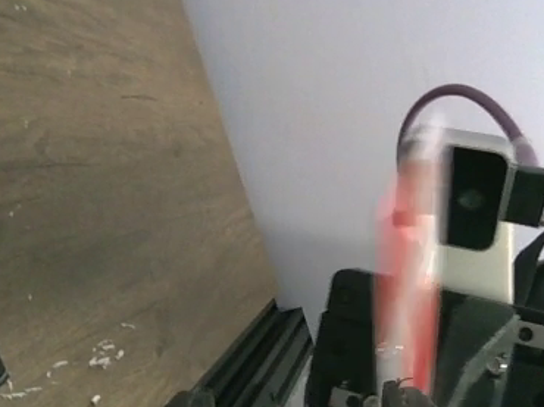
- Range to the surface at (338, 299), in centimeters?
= 24.1
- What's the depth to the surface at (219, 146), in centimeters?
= 70.2
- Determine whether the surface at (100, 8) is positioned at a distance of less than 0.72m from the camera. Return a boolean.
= true
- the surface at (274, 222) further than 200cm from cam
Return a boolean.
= false
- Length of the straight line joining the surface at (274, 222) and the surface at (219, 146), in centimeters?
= 14.1
